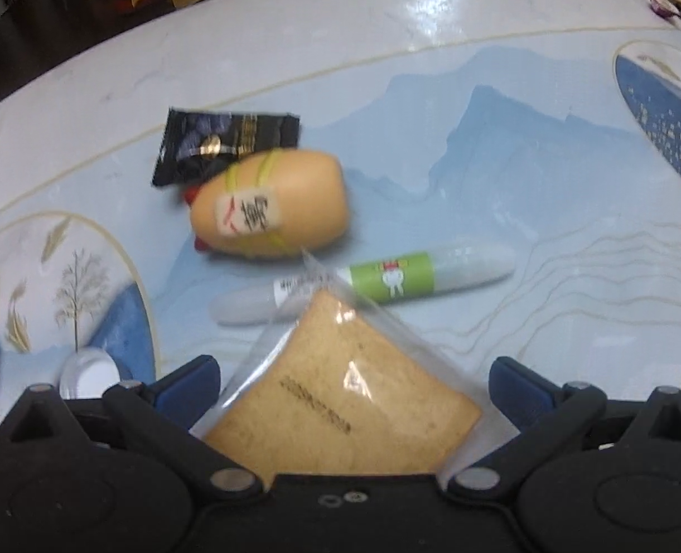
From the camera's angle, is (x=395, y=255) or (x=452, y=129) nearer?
(x=395, y=255)

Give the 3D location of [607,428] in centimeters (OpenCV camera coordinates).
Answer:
(5.9, 3.5, 7.5)

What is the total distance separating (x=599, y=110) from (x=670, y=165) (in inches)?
2.59

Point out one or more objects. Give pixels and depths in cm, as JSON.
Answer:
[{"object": "black snack packet", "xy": [223, 141], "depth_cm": 20.0}, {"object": "yellow egg-shaped toy", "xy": [270, 209], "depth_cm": 16.4}, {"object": "green label", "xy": [366, 286], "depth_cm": 17.6}]

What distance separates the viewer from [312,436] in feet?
0.44

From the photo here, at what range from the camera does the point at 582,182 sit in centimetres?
21.1

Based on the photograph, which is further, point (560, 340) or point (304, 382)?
point (560, 340)

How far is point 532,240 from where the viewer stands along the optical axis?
19.7 centimetres

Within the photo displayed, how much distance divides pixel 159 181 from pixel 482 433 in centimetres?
19.8

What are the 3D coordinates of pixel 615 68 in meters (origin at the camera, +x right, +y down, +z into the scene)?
(0.229, -0.174, 0.259)

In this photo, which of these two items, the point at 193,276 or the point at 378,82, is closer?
the point at 193,276

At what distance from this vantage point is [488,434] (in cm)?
16.0

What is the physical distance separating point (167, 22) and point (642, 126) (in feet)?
1.40

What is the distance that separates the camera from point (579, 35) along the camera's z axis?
0.28 metres

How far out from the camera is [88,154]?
253mm

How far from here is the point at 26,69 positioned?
170.6 cm

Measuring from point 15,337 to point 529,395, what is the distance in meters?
0.27

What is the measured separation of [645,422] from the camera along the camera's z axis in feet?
0.21
